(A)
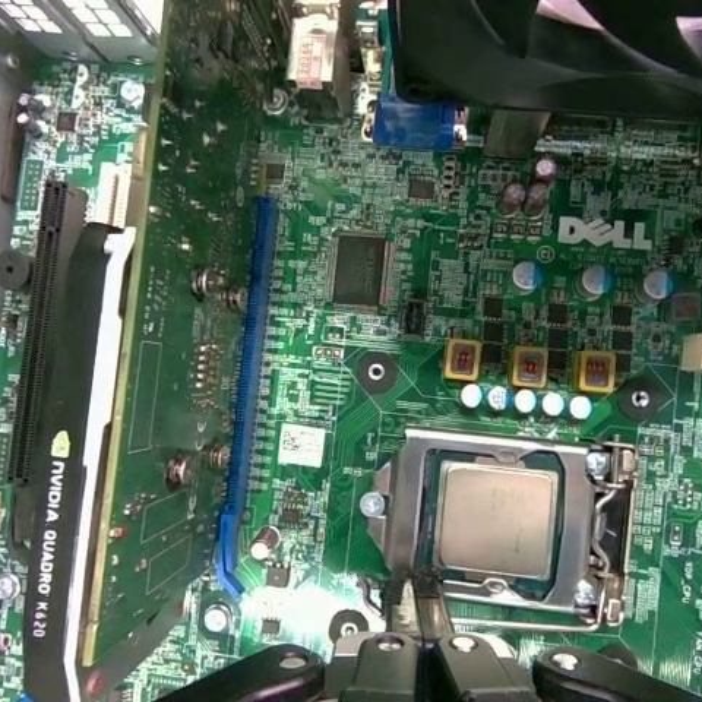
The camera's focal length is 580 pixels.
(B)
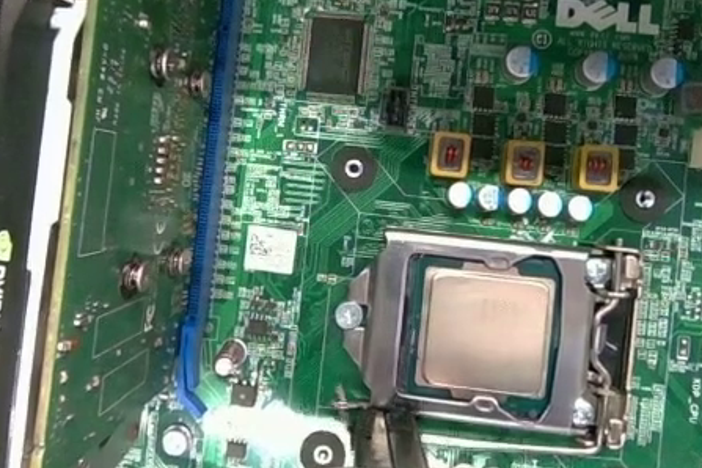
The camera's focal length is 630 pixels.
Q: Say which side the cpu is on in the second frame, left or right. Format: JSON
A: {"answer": "right"}
